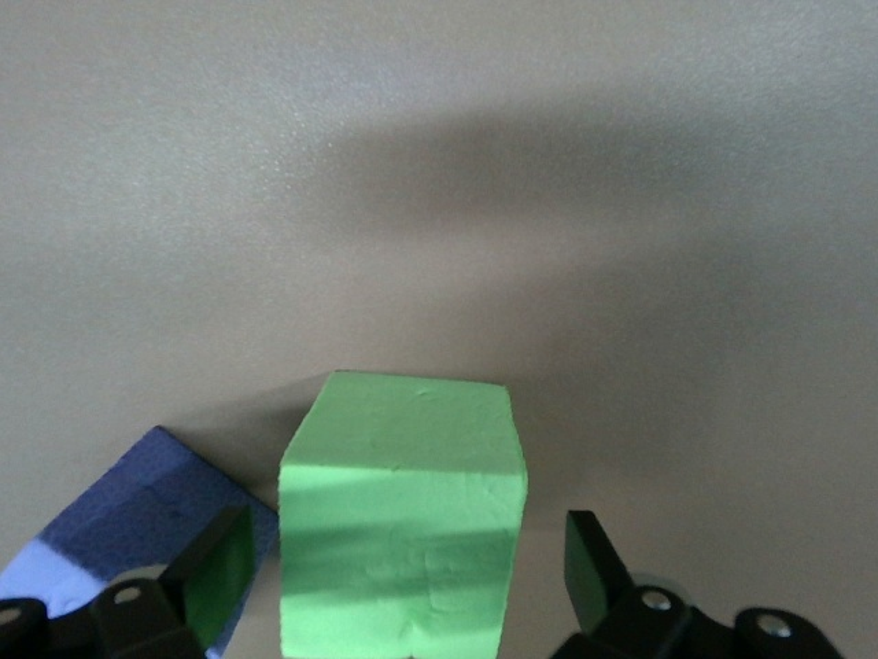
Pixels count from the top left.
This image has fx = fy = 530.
Determine whether the green cube at pixel [404, 515] is within 8 cm of the end-effector fingertips. Return a boolean.
Answer:
true
